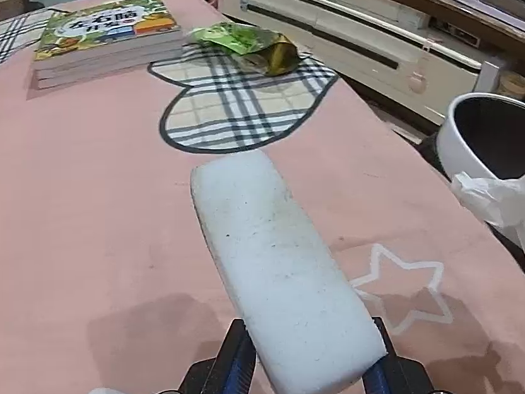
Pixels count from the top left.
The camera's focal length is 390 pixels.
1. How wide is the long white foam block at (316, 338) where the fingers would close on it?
Roughly 2.8 cm.
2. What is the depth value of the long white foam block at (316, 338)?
Roughly 8.9 cm.
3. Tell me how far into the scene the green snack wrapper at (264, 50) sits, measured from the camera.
Roughly 32.2 cm.
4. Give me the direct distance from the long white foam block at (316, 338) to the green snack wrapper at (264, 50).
Roughly 30.0 cm.
